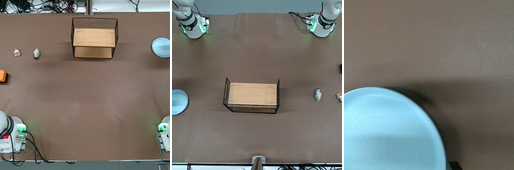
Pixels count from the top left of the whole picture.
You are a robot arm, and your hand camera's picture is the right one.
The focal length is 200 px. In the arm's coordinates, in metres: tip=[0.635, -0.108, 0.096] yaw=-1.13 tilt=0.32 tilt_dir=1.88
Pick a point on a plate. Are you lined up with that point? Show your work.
Plate: pixel (381, 149)
Where the gripper would land: (416, 134)
Offset right in the picture ≈ -0.051 m
Offset up in the picture ≈ -0.027 m
Picture right, in the arm's axes = (cos(yaw), sin(yaw)) = (cos(-1.13), sin(-1.13)) = (0.427, -0.904)
Picture up, in the arm's axes = (-sin(yaw), cos(yaw)) = (0.904, 0.427)
Move = offset right · picture right + offset up · picture up = -0.051 · (0.427, -0.904) + (-0.027) · (0.904, 0.427) = (-0.046, 0.035) m
Goal = tip + move = (0.635, -0.108) + (-0.046, 0.035) = (0.589, -0.073) m
Distance to move = √((-0.046)² + 0.035²) = 0.058 m
Lined up (within 0.02 m)? 0.058 ≥ 0.02, so no
